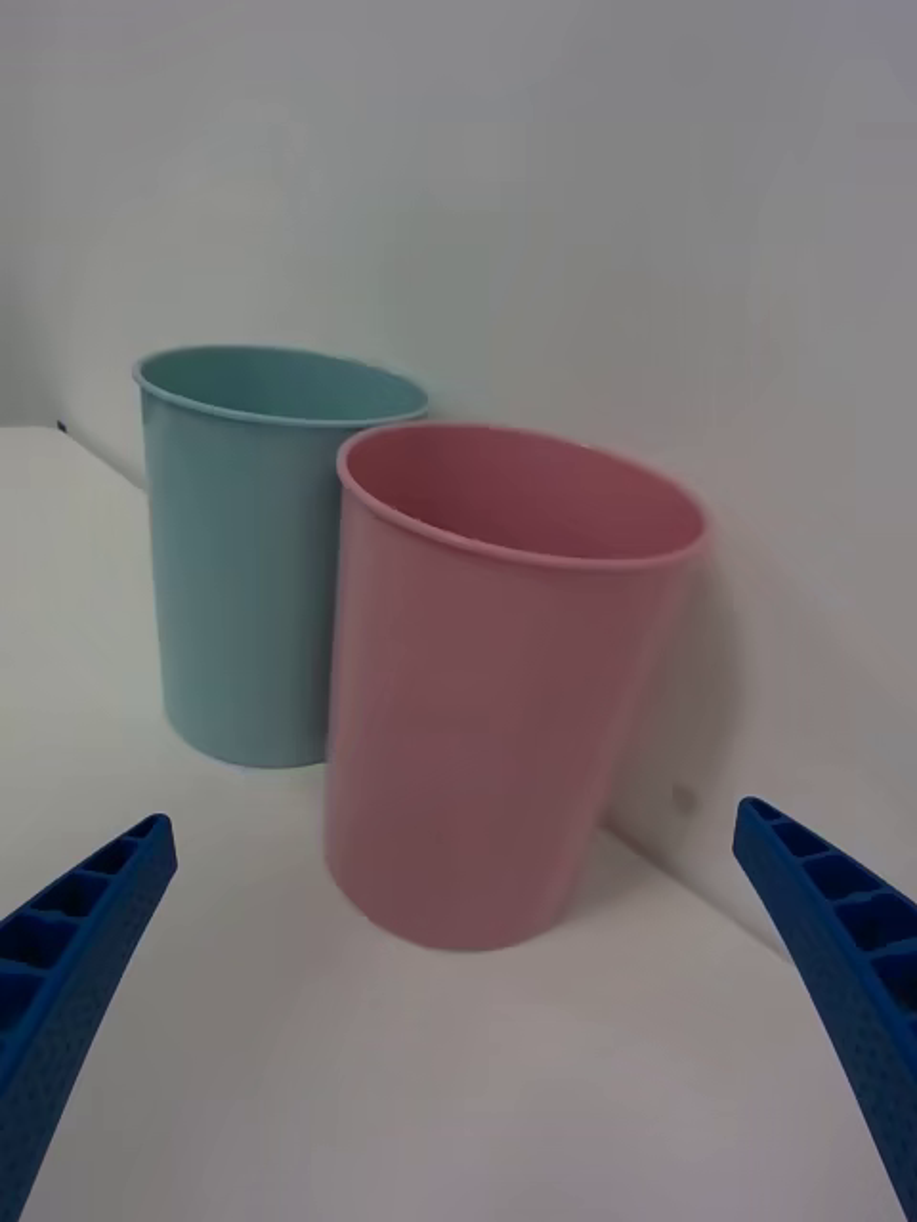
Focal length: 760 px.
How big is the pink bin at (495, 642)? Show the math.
True span ≈ 26.3 cm
Opposite edges: (506, 944), (524, 433)
Span in the image = √((524 - 506)² + (944 - 433)²) = 511 px
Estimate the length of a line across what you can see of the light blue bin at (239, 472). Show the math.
True span ≈ 25.6 cm
Opposite edges: (178, 732), (292, 349)
Span in the image = √((292 - 178)² + (732 - 349)²) = 400 px
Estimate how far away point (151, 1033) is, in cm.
31.6
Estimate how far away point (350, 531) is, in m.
0.309
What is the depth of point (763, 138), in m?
0.310
